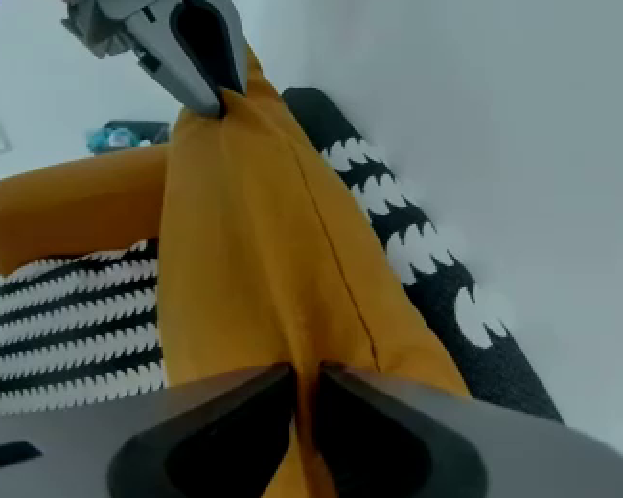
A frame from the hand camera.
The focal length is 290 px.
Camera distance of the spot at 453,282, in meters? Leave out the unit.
0.216

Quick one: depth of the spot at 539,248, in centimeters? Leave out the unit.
17.2

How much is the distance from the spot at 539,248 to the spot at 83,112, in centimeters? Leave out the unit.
129.7

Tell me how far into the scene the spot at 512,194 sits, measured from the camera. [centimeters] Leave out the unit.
18.2

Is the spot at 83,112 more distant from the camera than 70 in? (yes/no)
No

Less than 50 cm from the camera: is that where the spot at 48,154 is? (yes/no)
No

